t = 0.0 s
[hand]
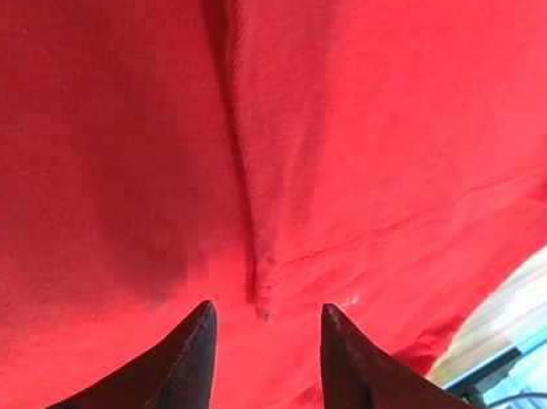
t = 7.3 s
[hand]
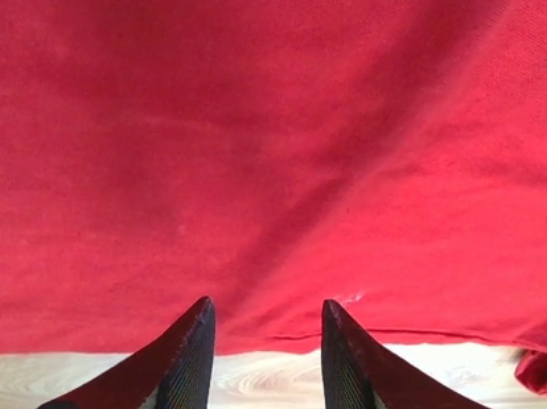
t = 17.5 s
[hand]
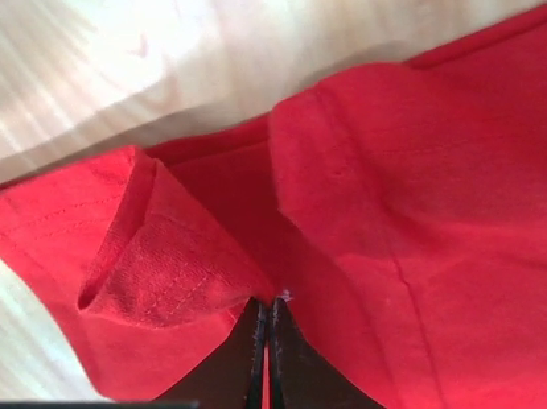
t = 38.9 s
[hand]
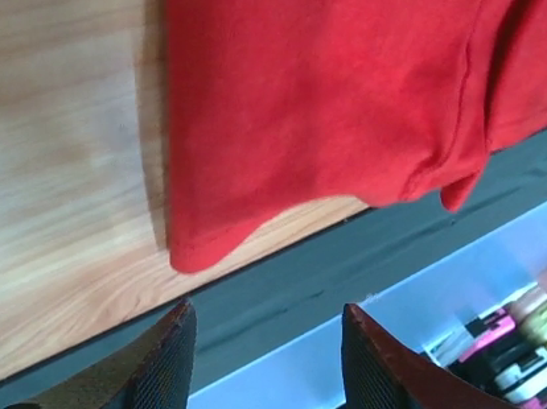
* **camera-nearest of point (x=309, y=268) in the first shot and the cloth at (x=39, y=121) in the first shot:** cloth at (x=39, y=121) in the first shot
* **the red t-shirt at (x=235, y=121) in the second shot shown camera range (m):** 0.137
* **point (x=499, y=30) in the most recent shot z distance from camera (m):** 0.173
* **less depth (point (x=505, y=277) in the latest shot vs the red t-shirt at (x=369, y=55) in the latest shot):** red t-shirt at (x=369, y=55) in the latest shot
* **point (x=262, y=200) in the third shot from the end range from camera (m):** 0.159
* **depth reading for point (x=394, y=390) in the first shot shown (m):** 0.084
